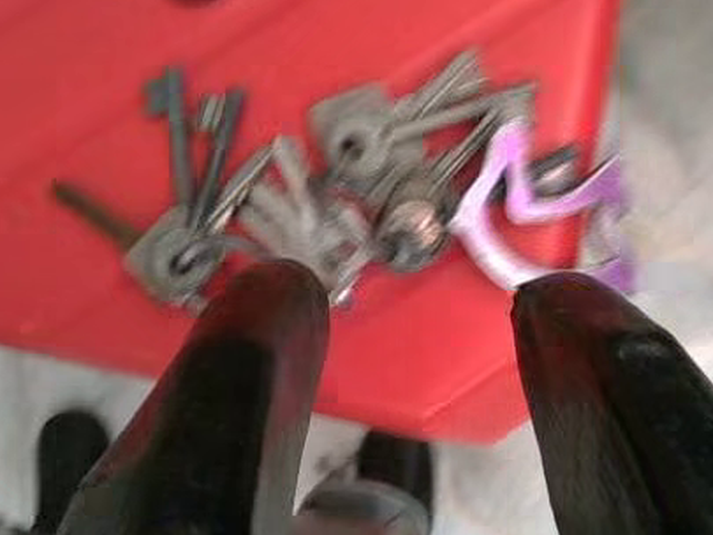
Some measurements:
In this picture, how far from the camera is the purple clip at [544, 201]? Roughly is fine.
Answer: 0.21 m
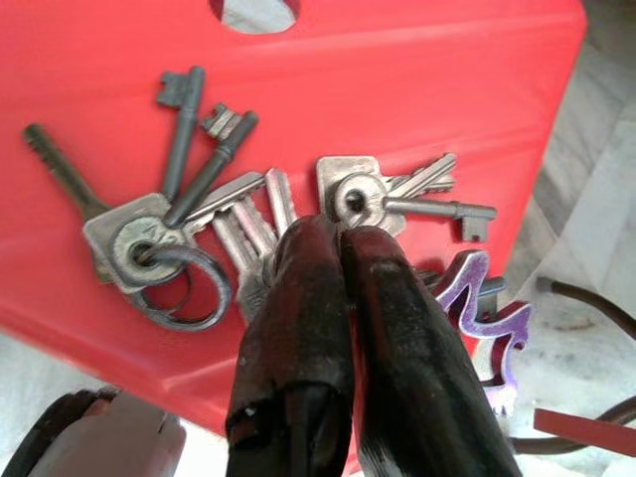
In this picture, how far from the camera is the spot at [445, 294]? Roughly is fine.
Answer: 0.14 m
